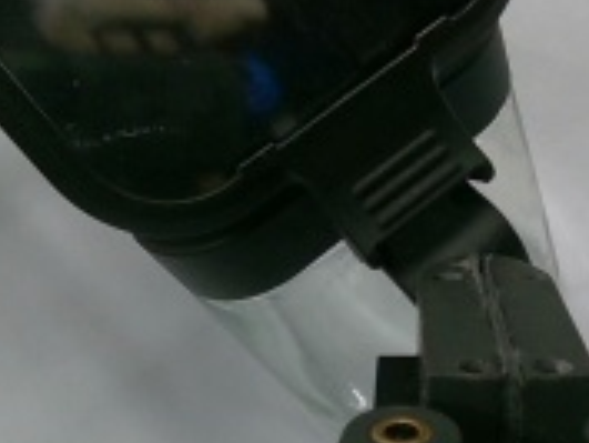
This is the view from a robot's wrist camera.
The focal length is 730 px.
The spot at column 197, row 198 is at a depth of 13 cm.
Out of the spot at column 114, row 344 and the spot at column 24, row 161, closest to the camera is the spot at column 114, row 344.
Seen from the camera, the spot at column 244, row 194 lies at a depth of 13 cm.
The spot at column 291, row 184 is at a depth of 11 cm.
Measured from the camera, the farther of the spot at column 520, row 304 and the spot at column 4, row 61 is the spot at column 4, row 61.
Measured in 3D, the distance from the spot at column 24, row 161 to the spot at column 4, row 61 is 21 cm.
